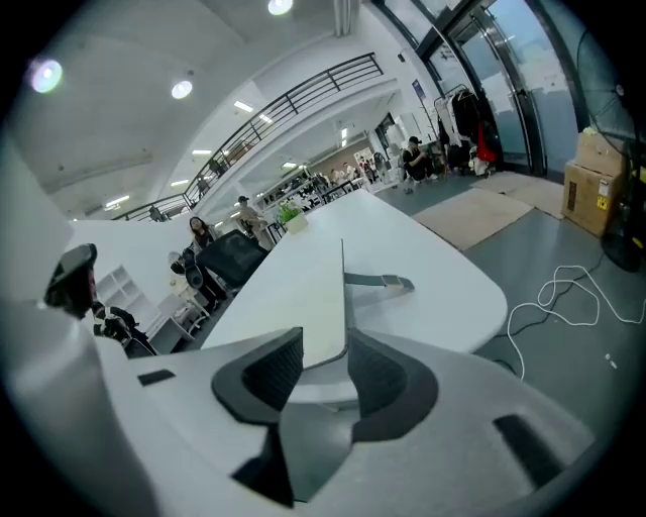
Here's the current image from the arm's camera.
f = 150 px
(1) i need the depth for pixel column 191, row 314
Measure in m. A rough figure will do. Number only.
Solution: 2.33
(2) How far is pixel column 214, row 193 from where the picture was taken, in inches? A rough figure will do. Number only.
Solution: 174
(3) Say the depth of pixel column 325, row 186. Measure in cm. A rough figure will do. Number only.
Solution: 295
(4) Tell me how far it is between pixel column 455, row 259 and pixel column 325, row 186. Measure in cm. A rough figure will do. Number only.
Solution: 311
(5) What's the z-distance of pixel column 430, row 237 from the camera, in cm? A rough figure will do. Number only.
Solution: 25
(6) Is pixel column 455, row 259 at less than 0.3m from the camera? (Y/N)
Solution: Y.
